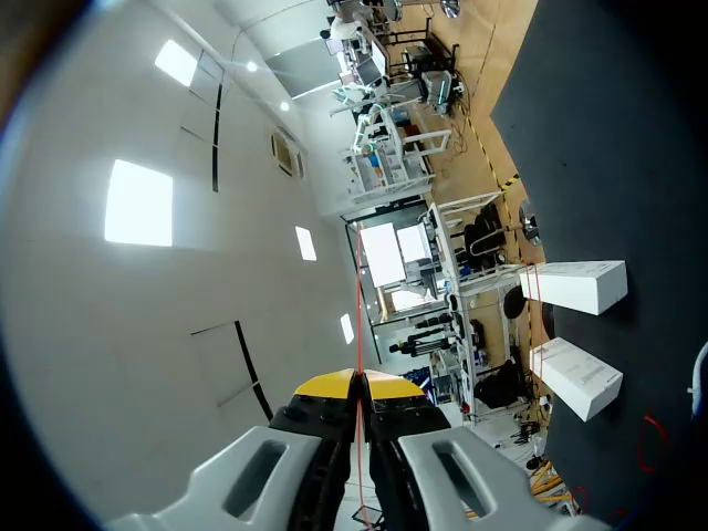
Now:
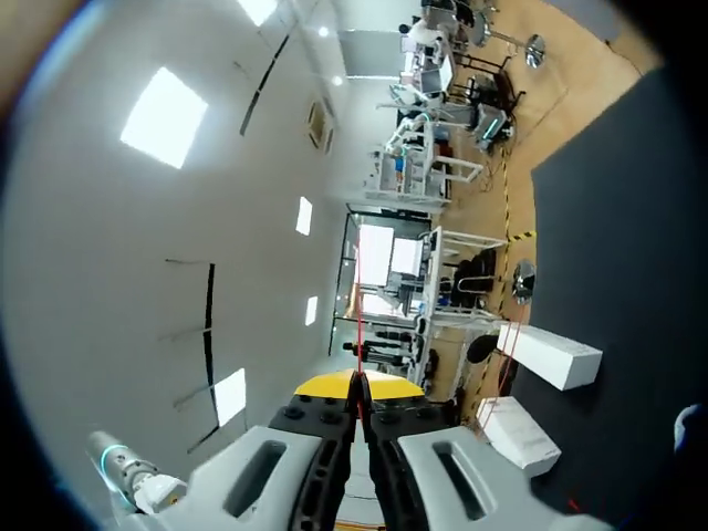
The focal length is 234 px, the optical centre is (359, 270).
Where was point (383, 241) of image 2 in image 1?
[387, 238]
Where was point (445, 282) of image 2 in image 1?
[460, 253]
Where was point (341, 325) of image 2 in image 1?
[381, 331]
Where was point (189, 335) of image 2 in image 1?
[241, 394]
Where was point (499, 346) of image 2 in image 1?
[526, 295]
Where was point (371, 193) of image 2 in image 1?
[358, 197]
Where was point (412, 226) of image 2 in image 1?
[409, 212]
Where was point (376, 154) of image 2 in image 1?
[348, 159]
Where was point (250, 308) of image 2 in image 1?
[288, 347]
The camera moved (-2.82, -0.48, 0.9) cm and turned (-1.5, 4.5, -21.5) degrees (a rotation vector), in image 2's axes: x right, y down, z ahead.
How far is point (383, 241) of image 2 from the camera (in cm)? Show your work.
Same point in image 1: (387, 238)
Lens distortion: small
Corrected for the turn = (387, 238) rotated by (1.5, -4.5, 21.5) degrees = (380, 241)
Shift in x = 380 − 383 = -3 px, too small to triangulate
Depth by eye ≈ 237.2 cm
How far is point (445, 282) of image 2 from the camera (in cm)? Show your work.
Same point in image 1: (460, 253)
Lens distortion: small
Corrected for the turn = (460, 253) rotated by (1.5, -4.5, 21.5) degrees = (440, 281)
Shift in x = 440 − 445 = -5 px, too small to triangulate
Depth by eye ≈ 314.1 cm
